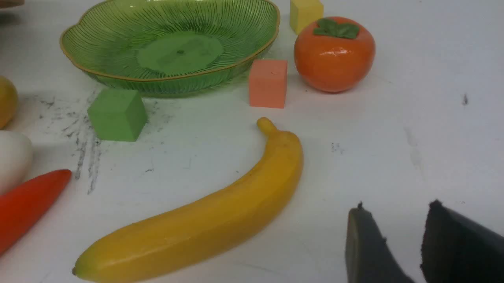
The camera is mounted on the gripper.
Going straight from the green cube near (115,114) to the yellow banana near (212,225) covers 149 millimetres.
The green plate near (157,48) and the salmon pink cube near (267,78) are 193 millimetres apart.
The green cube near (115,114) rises 35 millimetres from the table.
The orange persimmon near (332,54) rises 63 millimetres from the table.
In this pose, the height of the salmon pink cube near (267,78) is 36 millimetres.
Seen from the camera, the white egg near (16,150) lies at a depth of 285 millimetres.
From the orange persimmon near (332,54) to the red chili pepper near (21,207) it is 275 millimetres.
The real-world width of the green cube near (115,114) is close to 51 millimetres.
